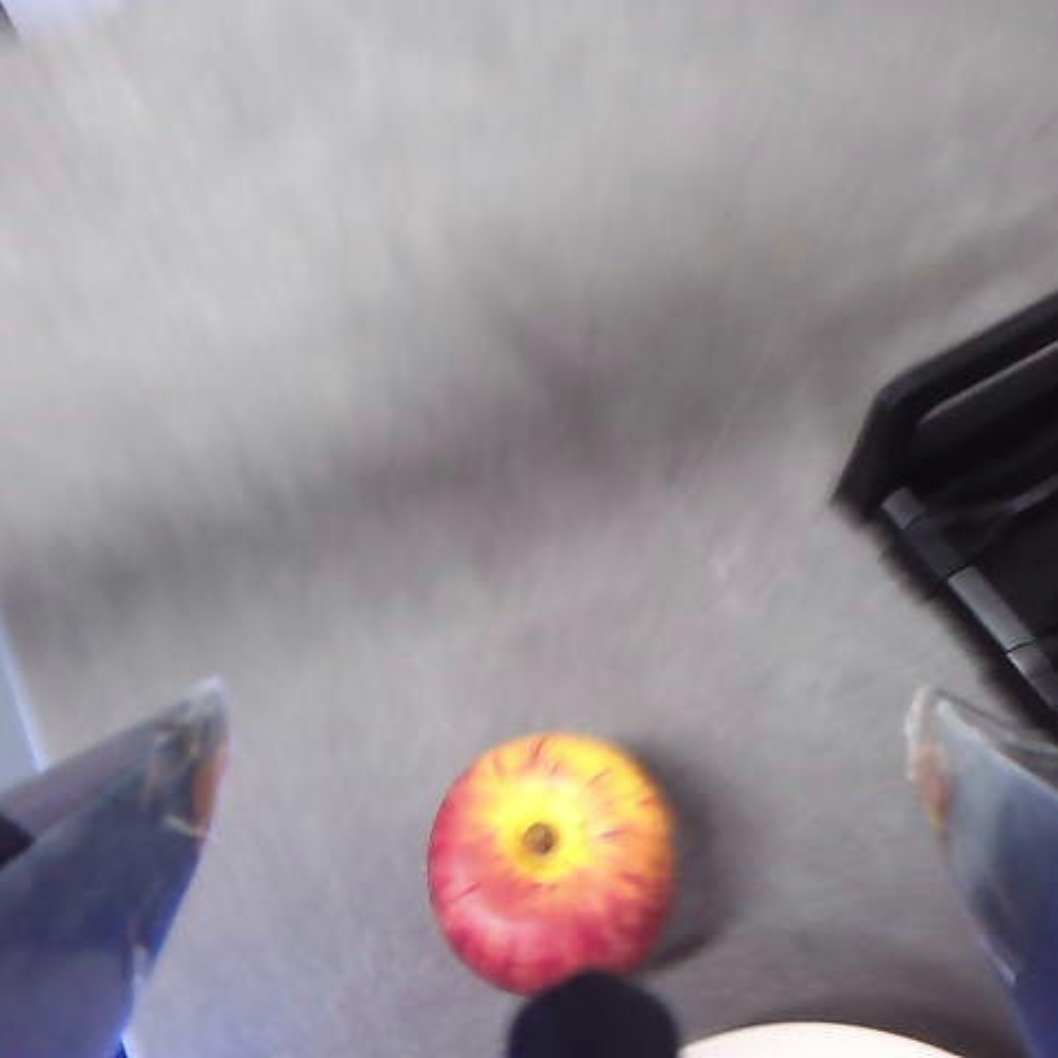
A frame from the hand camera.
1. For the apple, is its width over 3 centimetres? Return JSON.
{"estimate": true}
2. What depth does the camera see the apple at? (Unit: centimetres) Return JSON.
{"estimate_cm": 27}
